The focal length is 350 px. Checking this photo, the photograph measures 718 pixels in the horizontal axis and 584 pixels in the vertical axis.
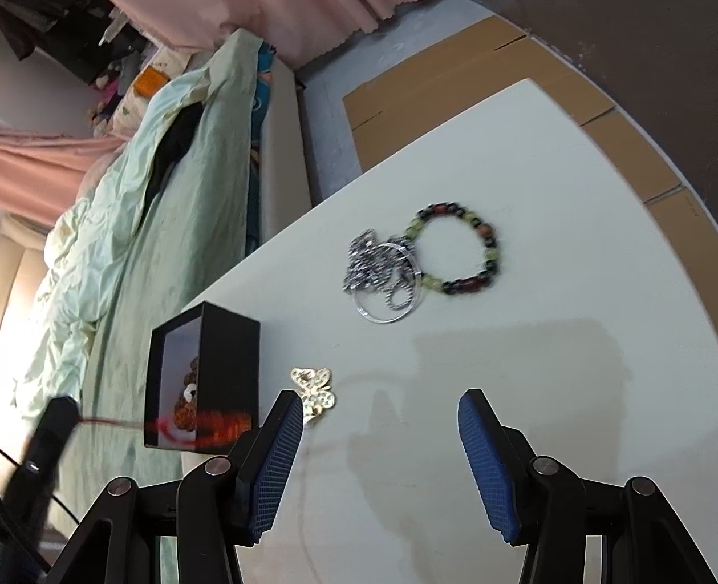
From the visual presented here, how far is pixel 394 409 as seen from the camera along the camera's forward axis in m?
0.19

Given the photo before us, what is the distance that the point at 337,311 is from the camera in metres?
0.24

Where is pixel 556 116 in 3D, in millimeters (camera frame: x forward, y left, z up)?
(182, -126, 117)

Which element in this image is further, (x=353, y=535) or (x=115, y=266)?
(x=115, y=266)

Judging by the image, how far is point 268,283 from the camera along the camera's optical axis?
0.30 m

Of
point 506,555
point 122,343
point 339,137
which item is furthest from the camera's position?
point 339,137

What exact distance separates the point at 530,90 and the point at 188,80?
77.3cm

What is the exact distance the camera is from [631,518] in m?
0.04

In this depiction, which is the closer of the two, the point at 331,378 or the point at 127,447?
the point at 331,378

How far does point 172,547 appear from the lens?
27.4 cm

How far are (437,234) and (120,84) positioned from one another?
7.773ft

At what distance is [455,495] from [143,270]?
1.975 ft

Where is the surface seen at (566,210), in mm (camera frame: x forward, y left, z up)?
(165, -112, 46)

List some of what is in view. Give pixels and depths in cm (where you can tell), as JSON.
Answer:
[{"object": "box", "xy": [235, 361], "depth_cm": 25.2}, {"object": "red string", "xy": [219, 429]}]

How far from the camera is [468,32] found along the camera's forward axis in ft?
2.98

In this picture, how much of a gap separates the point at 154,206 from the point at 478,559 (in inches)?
30.06

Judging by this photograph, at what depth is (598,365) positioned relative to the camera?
0.13 meters

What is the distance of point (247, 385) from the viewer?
0.26 metres
